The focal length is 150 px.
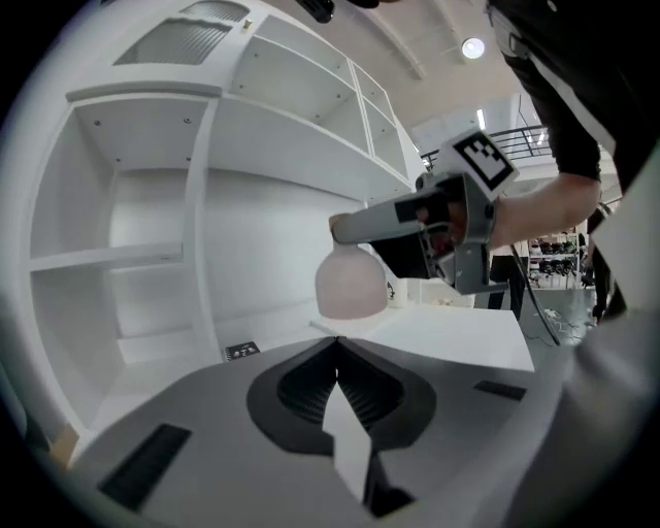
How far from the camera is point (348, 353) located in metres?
0.091

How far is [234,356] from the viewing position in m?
0.307

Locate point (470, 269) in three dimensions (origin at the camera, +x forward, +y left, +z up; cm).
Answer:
(11.7, -12.7, -0.6)

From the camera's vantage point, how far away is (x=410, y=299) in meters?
0.639

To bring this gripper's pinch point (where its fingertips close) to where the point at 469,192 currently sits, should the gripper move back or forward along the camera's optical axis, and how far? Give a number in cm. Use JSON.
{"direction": "back", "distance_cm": 1.9}

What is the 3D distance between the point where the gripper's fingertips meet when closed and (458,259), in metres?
0.121

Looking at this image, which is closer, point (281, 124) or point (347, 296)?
point (347, 296)

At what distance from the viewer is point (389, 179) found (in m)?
0.531

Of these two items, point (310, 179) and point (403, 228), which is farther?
point (310, 179)

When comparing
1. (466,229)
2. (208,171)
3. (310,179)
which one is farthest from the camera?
(310,179)

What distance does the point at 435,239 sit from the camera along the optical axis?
15.1 cm

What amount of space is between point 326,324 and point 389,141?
2.785 feet

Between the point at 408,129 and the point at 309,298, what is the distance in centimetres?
625.8

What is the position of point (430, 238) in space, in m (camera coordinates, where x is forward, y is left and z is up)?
(0.155, -0.107, 0.027)

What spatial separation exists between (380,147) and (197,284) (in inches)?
34.57

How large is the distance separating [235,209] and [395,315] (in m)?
0.642

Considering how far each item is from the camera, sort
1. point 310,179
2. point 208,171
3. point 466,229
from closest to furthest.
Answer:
point 466,229
point 208,171
point 310,179

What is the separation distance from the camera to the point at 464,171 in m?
0.091

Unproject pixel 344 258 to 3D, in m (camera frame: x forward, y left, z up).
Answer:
(0.144, -0.011, 0.004)

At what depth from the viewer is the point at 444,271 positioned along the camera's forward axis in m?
0.133

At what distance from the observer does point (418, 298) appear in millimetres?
621

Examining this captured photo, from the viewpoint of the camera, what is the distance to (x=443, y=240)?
0.144 meters

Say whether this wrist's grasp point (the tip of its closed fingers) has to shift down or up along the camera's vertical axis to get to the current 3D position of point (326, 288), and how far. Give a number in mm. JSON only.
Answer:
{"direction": "up", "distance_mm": 29}

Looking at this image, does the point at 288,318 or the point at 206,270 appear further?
the point at 288,318

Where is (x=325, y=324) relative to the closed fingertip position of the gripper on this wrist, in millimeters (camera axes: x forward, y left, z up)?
(392, 33, -152)

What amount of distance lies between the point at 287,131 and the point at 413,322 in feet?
2.111

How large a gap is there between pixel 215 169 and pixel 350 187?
1.554 ft
